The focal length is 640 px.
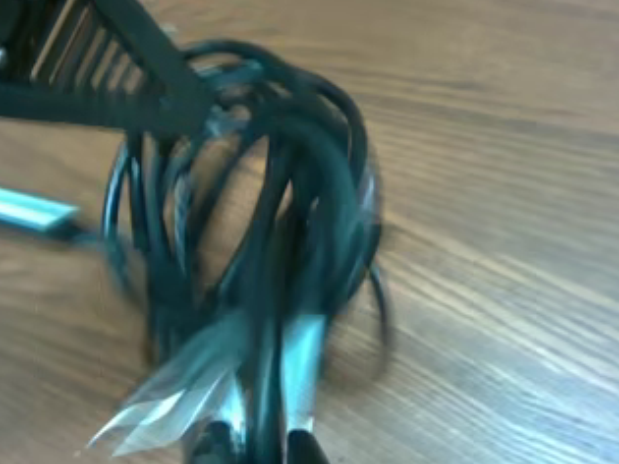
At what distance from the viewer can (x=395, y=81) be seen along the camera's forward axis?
0.49 metres

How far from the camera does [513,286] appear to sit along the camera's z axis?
1.303 feet

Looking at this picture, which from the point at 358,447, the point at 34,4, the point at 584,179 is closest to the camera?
the point at 34,4

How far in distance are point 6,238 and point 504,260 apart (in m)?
0.39

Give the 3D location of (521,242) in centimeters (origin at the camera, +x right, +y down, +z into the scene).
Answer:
(13.4, 0.7, 40.9)

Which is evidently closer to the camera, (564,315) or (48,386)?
(564,315)

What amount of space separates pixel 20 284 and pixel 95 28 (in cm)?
36.2

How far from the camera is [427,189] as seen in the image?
443 millimetres

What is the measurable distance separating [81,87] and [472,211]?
0.30 m

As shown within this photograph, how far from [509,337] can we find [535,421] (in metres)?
0.05

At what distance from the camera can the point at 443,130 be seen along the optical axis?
46.3 centimetres

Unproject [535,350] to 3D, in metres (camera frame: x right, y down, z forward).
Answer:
(0.130, 0.069, 0.376)

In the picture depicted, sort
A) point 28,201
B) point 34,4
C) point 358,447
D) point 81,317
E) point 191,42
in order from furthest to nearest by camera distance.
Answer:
point 191,42 → point 28,201 → point 81,317 → point 358,447 → point 34,4

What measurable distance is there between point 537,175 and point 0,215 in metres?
0.42

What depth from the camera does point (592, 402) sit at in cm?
35.6

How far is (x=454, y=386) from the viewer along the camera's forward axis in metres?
0.38

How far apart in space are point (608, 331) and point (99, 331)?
33.2cm

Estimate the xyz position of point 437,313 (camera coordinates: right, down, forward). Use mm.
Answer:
(79, 50, 400)

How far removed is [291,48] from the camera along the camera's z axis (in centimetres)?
53.9

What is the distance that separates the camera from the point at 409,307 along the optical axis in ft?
1.33

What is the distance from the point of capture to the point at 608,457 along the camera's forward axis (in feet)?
1.12

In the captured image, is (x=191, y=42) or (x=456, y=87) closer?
(x=456, y=87)

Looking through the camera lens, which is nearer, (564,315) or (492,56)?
(564,315)
